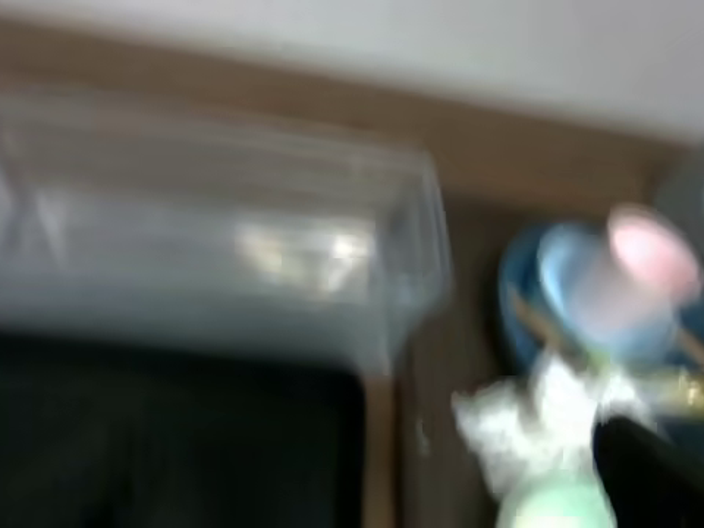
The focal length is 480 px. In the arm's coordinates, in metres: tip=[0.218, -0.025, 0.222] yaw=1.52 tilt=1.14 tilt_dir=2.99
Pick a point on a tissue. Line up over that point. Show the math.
Tissue: pixel (530, 426)
Where the gripper would land: below the picture
Error right in the picture ~ 0.156 m
Error up in the picture ~ 0.087 m
Picture right, in the arm's axes = (cos(yaw), sin(yaw)) = (cos(1.52), sin(1.52)) = (0.051, 0.999)
Picture up, in the arm's axes = (-sin(yaw), cos(yaw)) = (-0.999, 0.051)
Move = error right * picture right + error up * picture up = 0.156 * (0.051, 0.999) + 0.087 * (-0.999, 0.051) = (-0.079, 0.160) m
New position = tip + move = (0.218, -0.025) + (-0.079, 0.160) = (0.139, 0.135) m
Length of the move = sqrt((-0.079)**2 + 0.160**2) = 0.178 m
Lined up before the move (within 0.02 m)? 0.178 >= 0.02, so no
